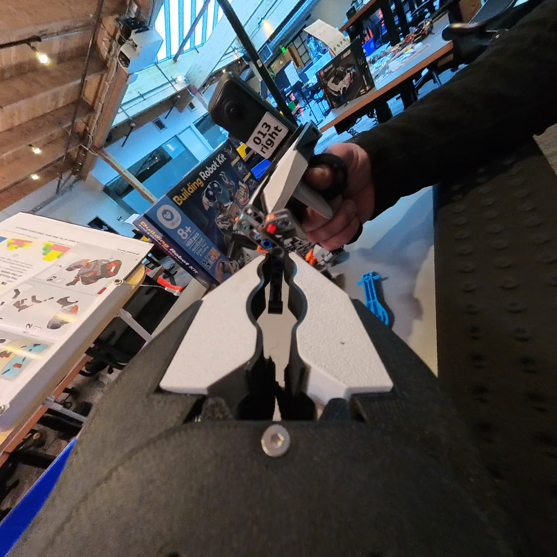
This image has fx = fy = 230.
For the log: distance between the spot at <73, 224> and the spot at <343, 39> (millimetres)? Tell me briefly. As the crow flies, the spot at <73, 224> to the spot at <343, 39> is 2263 mm.
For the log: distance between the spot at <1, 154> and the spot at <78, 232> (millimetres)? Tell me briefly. As the crow flies, the spot at <1, 154> to the spot at <78, 232> is 5991 mm.
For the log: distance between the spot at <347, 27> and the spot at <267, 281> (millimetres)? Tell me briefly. As the crow flies, the spot at <347, 27> to the spot at <267, 281> is 2856 mm.
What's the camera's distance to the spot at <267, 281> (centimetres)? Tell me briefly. Measured from the camera, the spot at <267, 281> is 12.7 cm away.
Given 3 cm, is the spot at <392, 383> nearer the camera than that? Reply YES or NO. NO.
